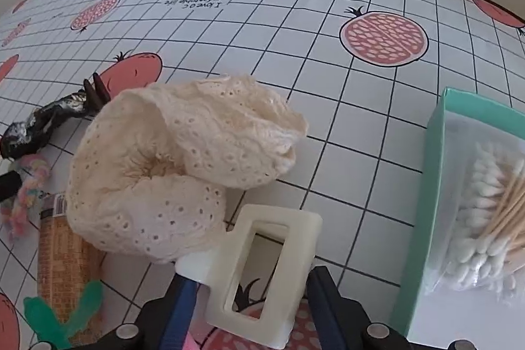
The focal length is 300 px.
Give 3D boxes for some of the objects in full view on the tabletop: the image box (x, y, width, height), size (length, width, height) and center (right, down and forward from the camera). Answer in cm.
1. beige fabric scrunchie: [67, 76, 241, 186]; [10.5, 7.2, 5.3]; [-3.2, -0.2, 13.0] cm

